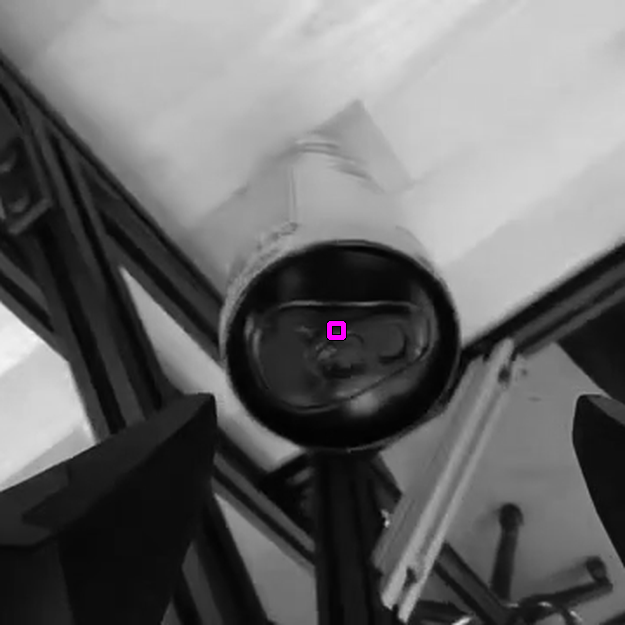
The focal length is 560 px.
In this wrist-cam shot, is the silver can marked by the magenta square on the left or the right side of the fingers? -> left
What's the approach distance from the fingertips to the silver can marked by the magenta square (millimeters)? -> 26
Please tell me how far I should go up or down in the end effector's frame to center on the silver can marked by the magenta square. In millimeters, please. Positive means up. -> 8
